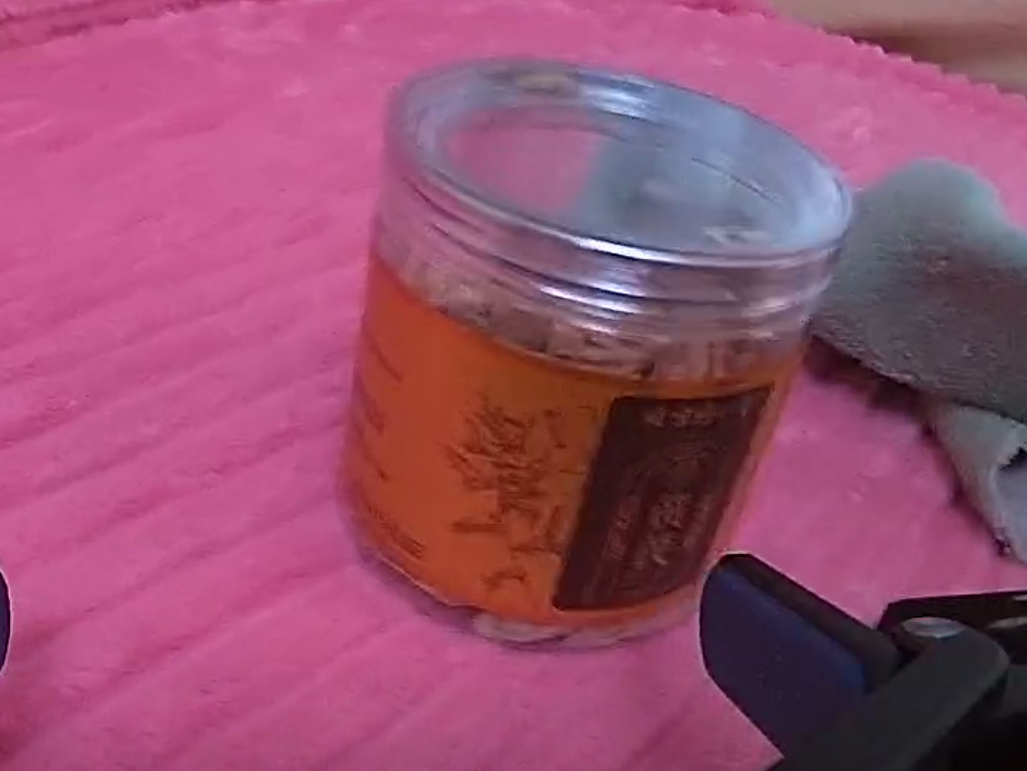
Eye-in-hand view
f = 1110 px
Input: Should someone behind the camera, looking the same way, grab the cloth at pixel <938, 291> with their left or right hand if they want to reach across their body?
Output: Left
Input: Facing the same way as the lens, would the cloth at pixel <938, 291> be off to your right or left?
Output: Right
